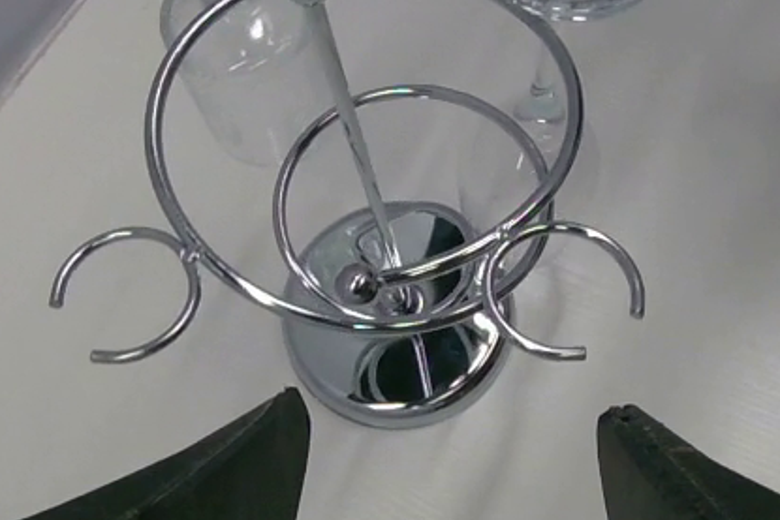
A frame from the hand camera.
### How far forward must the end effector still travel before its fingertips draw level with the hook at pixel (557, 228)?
Around 3.3 inches

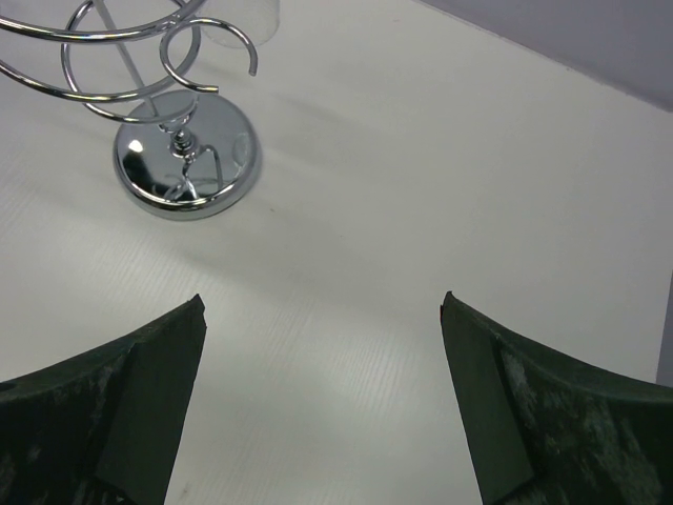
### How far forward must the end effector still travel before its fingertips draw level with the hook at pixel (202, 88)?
Around 4.4 inches

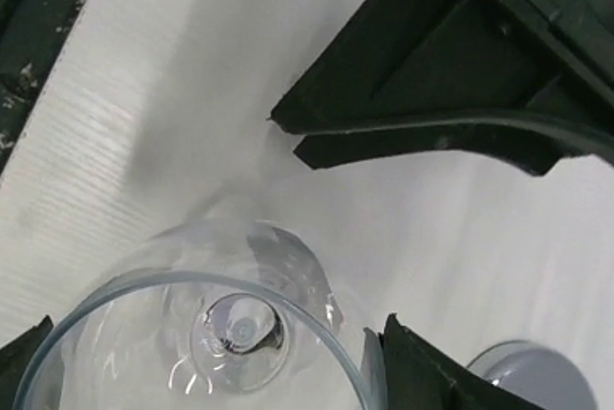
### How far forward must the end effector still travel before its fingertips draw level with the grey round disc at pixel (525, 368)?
Around 5.1 inches

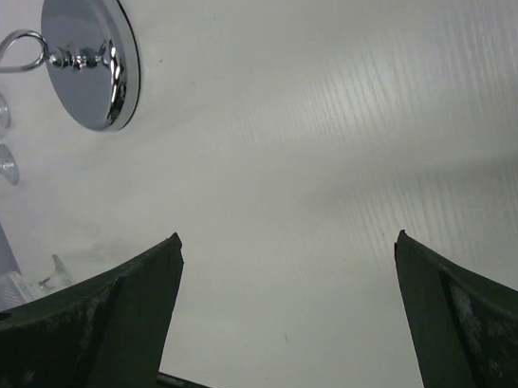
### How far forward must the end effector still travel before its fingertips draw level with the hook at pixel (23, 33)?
Around 9.0 inches

